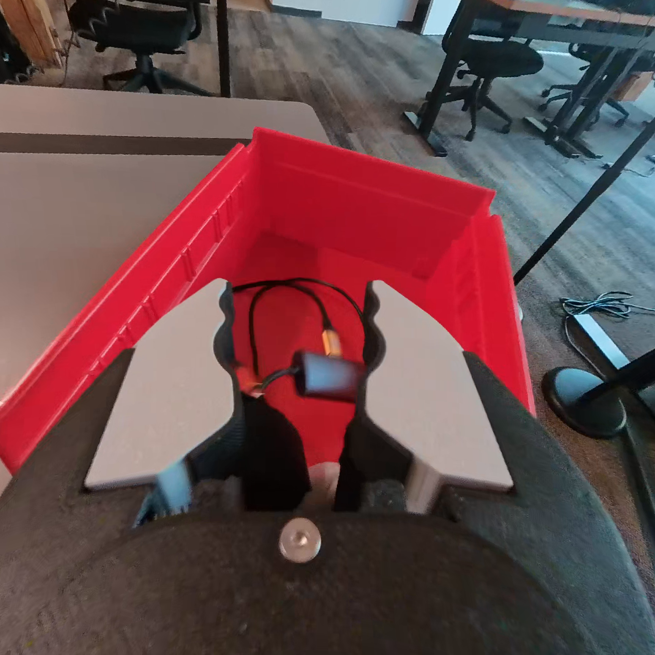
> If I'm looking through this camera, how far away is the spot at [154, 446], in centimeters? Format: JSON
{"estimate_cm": 6.6}
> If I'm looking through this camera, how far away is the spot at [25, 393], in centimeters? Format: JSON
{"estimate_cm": 12.8}
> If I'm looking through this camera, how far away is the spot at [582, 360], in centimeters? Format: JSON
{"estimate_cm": 133.5}
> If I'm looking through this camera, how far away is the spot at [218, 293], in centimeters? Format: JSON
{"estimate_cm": 11.2}
